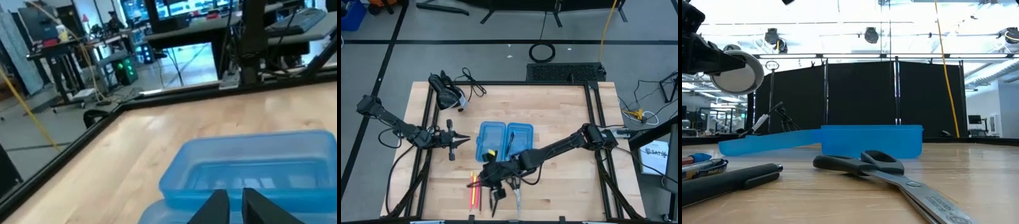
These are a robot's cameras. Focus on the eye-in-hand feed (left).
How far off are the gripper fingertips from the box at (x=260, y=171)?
Around 29.9 cm to the box at (x=260, y=171).

